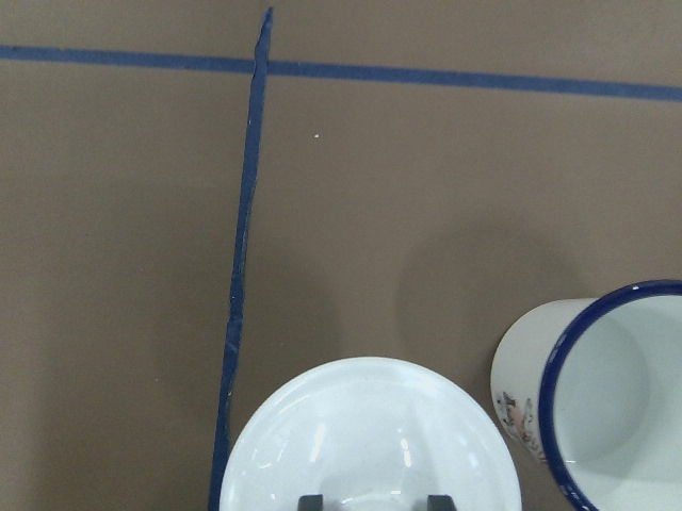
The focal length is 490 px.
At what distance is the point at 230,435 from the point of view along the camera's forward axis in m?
0.30

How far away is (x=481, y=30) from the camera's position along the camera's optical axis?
1.043ft

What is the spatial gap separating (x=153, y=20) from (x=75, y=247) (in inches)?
6.23

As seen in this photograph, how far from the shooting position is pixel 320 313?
0.30 m

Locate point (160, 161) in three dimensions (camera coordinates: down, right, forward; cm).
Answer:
(-6.2, -11.6, 31.9)

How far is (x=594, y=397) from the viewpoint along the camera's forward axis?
28.2 centimetres

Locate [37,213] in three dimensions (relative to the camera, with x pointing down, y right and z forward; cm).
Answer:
(-2.9, -19.6, 31.9)

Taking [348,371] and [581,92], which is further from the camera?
[581,92]

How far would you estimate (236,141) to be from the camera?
0.32 meters

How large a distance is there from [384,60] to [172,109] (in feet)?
0.46

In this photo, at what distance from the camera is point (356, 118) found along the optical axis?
31.6 cm

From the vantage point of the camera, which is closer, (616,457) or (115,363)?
(616,457)

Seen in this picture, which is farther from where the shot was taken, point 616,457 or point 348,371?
point 616,457

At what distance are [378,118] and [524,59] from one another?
10.1 centimetres

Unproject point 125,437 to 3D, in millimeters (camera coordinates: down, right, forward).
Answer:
(110, -132, 302)

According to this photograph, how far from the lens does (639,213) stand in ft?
1.00

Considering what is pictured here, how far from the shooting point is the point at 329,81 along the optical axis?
1.046 ft

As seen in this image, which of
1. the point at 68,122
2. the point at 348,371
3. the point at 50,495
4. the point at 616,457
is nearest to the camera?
the point at 348,371

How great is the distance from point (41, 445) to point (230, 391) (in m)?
0.12

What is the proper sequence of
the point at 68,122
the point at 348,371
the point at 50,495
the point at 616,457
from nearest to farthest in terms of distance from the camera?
1. the point at 348,371
2. the point at 616,457
3. the point at 50,495
4. the point at 68,122

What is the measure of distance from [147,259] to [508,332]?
22.7 centimetres

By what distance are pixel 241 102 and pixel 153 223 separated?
96mm

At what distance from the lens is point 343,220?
0.31m
